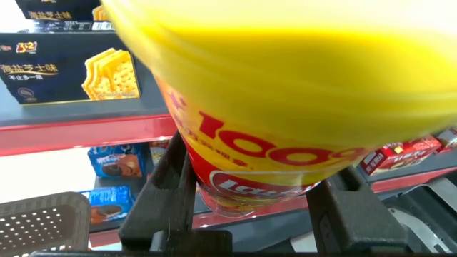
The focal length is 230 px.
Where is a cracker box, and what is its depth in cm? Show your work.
Position in the image: (68, 63)
Endpoints: (71, 21), (71, 101)
Size in the image = 101 - 21 = 80 px
True size: about 10.5 cm
Depth = focal length * true size / size in the image = 230 * 10.5 / 80 = 30.2 cm
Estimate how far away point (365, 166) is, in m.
0.80
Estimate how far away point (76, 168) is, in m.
0.67
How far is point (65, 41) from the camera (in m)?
0.27
